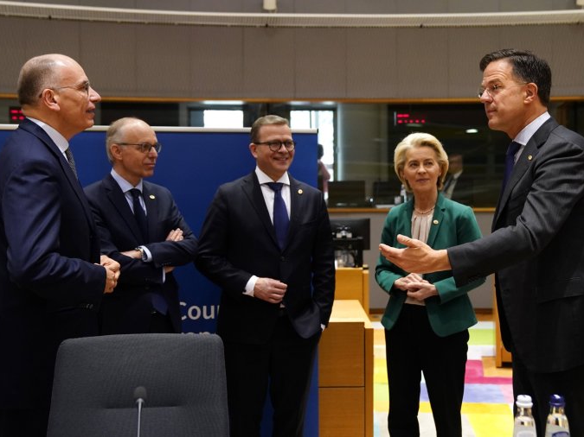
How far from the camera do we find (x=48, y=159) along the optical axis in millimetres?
2125

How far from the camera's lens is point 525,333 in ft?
6.97

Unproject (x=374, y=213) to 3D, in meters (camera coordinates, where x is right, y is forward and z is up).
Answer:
(1.00, 8.35, 0.06)

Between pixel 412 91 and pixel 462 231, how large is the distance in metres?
5.45

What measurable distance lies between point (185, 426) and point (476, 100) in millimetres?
7175

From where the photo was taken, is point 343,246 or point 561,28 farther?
point 561,28

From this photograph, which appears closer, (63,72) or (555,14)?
(63,72)

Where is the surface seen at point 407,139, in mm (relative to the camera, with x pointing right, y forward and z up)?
(569, 3398, 392)

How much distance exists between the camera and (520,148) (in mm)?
2291

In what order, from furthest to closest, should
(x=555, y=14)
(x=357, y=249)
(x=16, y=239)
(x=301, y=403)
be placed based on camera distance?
(x=555, y=14) > (x=357, y=249) > (x=301, y=403) > (x=16, y=239)

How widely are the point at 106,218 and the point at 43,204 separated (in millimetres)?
992

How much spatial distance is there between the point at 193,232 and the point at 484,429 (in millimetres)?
2165

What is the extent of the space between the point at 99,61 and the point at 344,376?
5.68m

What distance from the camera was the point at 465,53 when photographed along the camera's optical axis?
8311 mm

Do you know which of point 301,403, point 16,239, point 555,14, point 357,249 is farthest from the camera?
point 555,14

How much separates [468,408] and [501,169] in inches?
181

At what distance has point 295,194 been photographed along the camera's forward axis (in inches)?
130

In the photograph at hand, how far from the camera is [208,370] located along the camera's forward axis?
76.1 inches

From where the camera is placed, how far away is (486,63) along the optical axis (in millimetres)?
2412

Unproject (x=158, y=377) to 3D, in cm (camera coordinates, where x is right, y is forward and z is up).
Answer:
(-37, 191, -44)

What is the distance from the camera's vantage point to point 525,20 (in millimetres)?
7998

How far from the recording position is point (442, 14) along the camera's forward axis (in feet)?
26.3

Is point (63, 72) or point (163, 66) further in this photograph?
point (163, 66)
